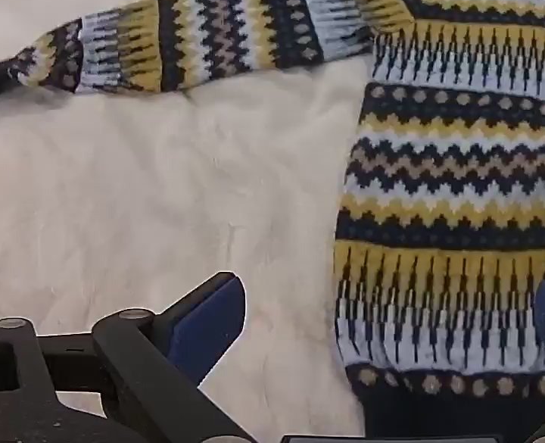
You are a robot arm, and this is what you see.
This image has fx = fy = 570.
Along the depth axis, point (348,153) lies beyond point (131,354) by 34.7 cm.
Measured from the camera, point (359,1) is 48.6 cm away.
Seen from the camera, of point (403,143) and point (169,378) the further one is point (403,143).
